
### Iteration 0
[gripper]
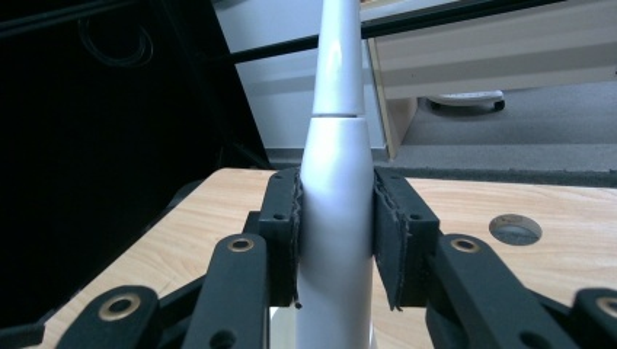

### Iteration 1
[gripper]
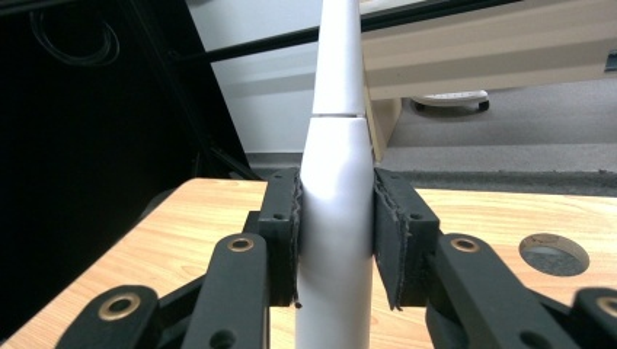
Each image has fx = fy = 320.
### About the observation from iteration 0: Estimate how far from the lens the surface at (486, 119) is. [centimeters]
Somewhere near 166.1 cm.

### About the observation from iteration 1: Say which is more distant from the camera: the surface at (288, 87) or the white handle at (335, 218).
Farther: the surface at (288, 87)

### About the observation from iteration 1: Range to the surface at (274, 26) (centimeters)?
The camera is 133.7 cm from the surface at (274, 26).

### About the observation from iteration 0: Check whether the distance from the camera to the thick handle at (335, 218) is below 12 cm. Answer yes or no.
Yes

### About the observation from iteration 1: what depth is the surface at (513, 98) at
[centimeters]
Its depth is about 170.8 cm.

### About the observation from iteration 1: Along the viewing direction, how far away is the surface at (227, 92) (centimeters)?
It's 163.0 cm away.

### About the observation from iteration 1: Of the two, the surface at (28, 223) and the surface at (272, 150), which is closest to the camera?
The closer one is the surface at (28, 223).

